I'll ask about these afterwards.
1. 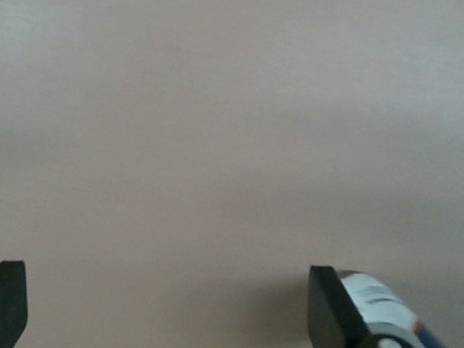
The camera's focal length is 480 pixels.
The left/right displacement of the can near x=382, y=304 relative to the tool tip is 0.188 metres right.
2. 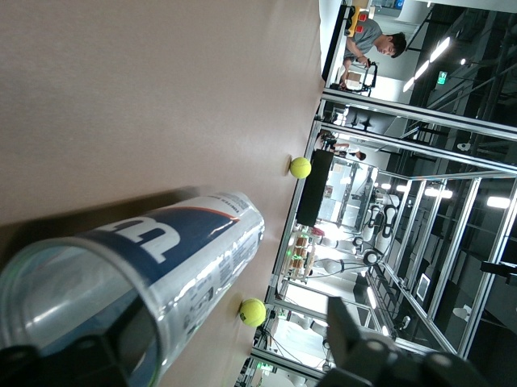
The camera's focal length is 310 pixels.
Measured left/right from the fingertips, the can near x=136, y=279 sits 0.038 metres left.
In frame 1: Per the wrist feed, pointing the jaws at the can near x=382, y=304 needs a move down.
